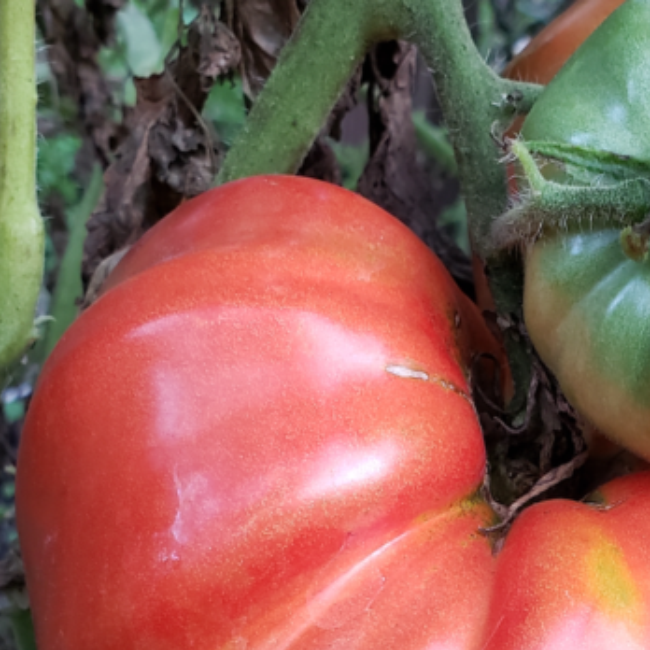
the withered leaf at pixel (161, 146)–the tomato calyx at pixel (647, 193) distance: 9.9 centimetres
